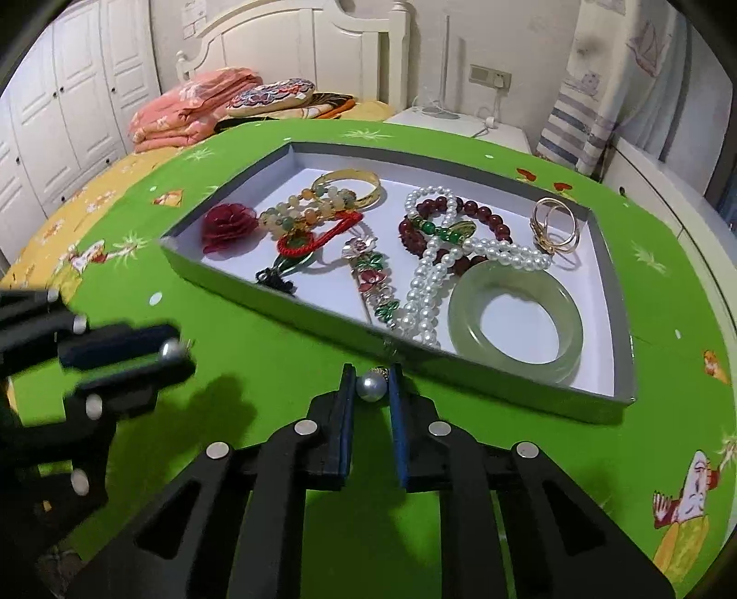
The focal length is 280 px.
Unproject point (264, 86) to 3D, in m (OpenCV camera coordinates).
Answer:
(-0.448, -0.917, 0.874)

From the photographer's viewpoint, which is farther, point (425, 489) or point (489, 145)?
point (489, 145)

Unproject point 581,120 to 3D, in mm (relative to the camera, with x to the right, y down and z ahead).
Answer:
(647, -564, 546)

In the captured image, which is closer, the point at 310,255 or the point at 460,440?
the point at 460,440

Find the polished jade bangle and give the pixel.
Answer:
[516, 318]

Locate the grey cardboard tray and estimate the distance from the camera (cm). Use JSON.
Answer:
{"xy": [461, 369], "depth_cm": 11.1}

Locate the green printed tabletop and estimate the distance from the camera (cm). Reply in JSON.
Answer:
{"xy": [277, 360], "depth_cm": 13.7}

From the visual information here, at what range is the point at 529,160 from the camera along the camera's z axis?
305 millimetres

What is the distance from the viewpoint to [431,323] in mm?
145

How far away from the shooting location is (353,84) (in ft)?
3.327

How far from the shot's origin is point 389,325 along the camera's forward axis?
14.2 centimetres

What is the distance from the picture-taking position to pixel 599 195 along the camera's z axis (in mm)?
265

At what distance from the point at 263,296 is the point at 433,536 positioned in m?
0.134

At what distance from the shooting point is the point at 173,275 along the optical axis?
0.585 ft

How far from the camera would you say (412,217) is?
17.7cm

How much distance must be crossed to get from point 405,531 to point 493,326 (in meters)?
0.110

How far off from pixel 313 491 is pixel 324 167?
26.3 cm

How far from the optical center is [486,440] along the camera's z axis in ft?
0.358

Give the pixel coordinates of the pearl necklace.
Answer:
(429,295)

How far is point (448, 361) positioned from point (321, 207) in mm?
132

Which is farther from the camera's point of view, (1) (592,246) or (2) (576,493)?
(1) (592,246)
